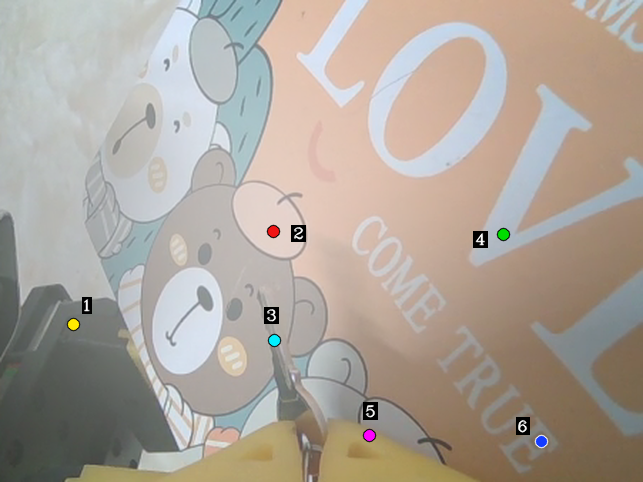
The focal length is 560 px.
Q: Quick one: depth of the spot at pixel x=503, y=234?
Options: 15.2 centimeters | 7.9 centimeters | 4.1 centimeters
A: 7.9 centimeters
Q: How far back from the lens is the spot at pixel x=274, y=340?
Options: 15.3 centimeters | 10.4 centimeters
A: 10.4 centimeters
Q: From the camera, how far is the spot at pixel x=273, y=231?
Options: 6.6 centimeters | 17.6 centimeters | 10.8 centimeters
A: 10.8 centimeters
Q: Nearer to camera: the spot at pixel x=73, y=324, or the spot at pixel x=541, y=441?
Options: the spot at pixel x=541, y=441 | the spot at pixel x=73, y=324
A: the spot at pixel x=541, y=441
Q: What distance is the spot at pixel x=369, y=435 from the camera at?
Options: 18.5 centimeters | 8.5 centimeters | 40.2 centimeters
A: 8.5 centimeters
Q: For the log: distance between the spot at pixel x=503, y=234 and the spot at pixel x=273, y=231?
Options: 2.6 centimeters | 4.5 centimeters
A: 4.5 centimeters
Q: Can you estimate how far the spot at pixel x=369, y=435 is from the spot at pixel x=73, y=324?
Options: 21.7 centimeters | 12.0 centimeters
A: 12.0 centimeters
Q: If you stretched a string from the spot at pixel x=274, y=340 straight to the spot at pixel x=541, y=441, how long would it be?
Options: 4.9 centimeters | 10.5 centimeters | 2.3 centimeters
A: 4.9 centimeters
